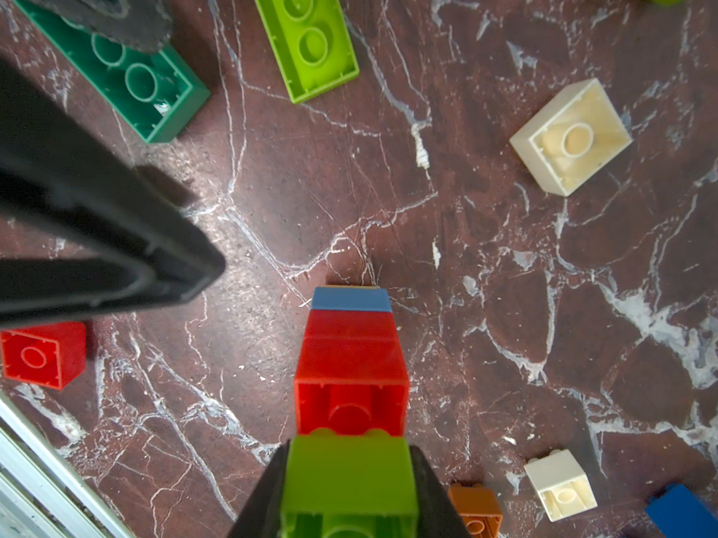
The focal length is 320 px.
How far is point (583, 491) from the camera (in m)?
0.212
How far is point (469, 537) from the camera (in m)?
0.063
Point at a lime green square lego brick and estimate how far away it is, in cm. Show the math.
Pixel: (349, 494)
Edges: (281, 499), (416, 499)
Size in pixels = 416 − 281 = 135 px
Physical size ≈ 3.1 cm
Depth = focal length × physical size ÷ size in pixels = 320 × 3.1 ÷ 135 = 7.3 cm
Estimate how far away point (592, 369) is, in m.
0.204
